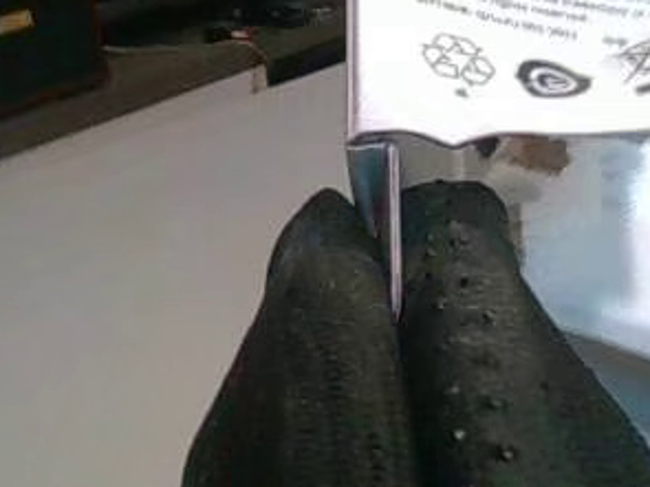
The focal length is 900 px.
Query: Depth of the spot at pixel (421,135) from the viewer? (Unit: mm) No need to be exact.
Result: 106mm.
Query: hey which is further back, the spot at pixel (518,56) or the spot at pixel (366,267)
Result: The spot at pixel (518,56).
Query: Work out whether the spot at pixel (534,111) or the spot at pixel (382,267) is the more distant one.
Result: The spot at pixel (534,111).
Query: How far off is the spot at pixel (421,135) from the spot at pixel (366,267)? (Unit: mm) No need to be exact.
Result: 29mm.
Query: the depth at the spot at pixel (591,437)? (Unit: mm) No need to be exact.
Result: 63mm.
